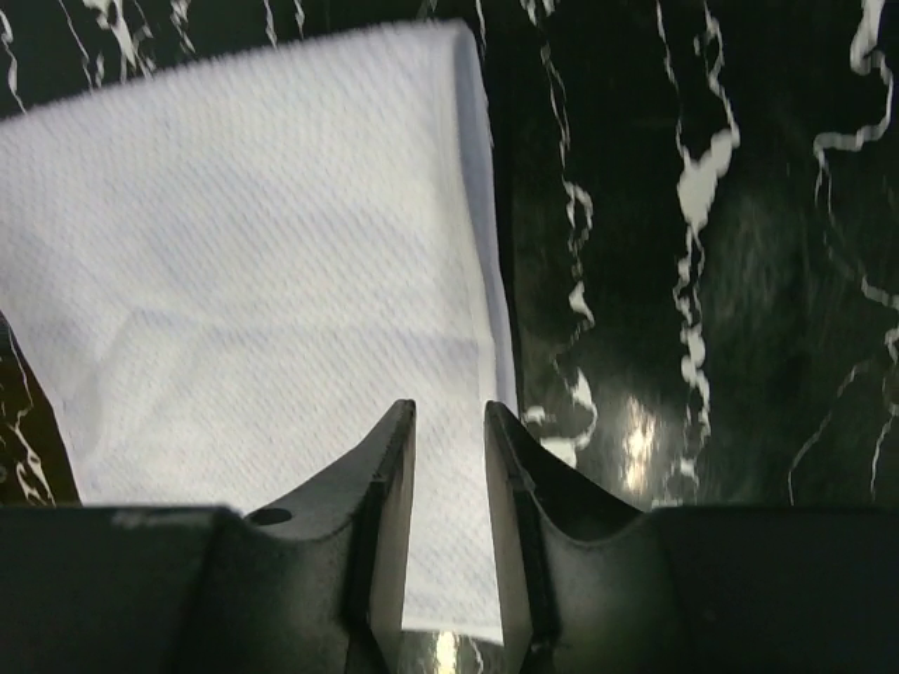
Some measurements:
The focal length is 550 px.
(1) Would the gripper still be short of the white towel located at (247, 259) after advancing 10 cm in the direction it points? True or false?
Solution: false
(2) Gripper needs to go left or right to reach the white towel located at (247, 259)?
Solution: left
